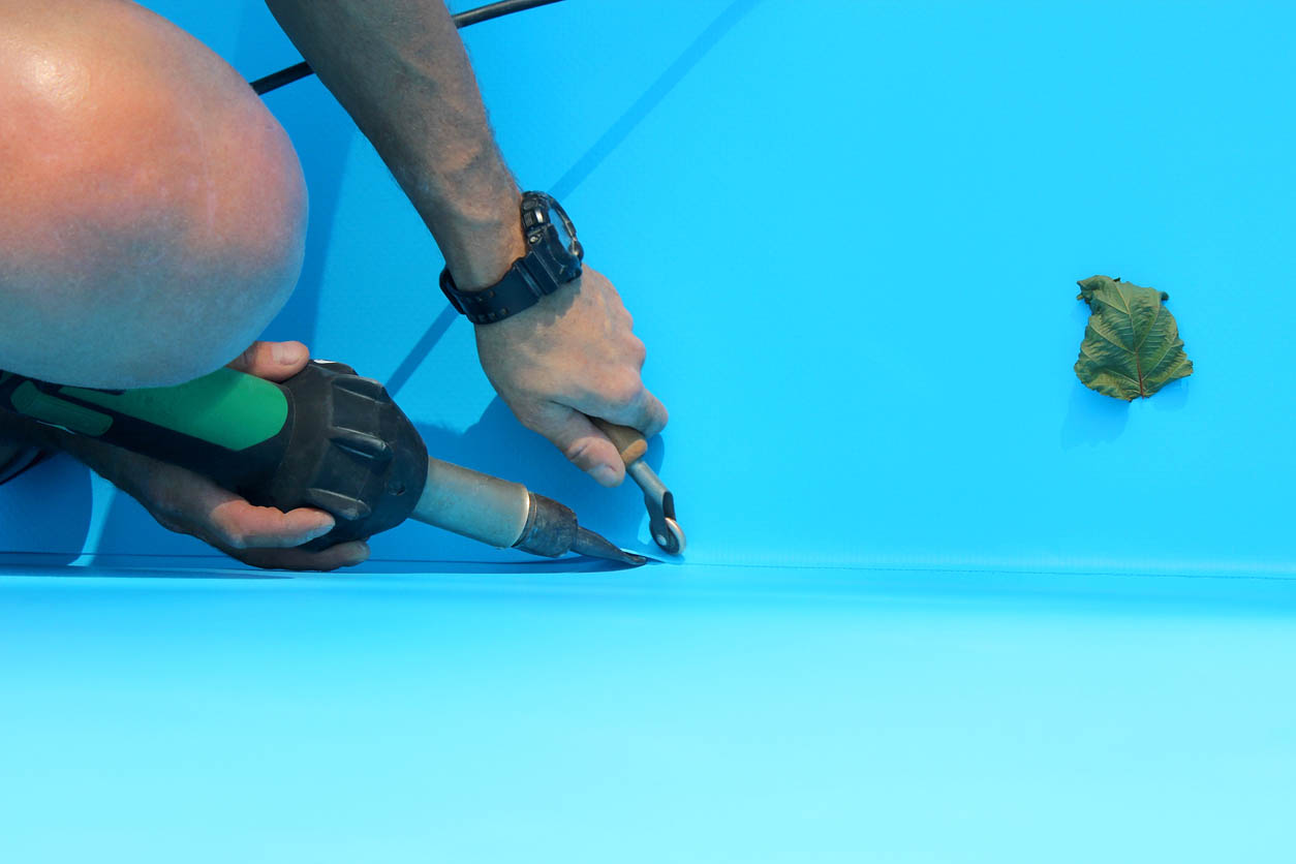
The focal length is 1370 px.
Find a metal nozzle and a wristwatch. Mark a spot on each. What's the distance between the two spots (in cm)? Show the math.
Metal nozzle: at (604, 550), depth: about 78.2 cm
Wristwatch: at (526, 270), depth: about 71.1 cm
Difference across the image: about 15.6 cm
Depth difference = 78.2 - 71.1 = 7.1 cm
Distance = sqrt(difference across the image^2 + depth difference^2) = sqrt(15.6^2 + 7.1^2) = 17.1 cm
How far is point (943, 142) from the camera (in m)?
0.794
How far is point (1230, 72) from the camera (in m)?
0.771
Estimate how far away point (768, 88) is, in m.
0.812
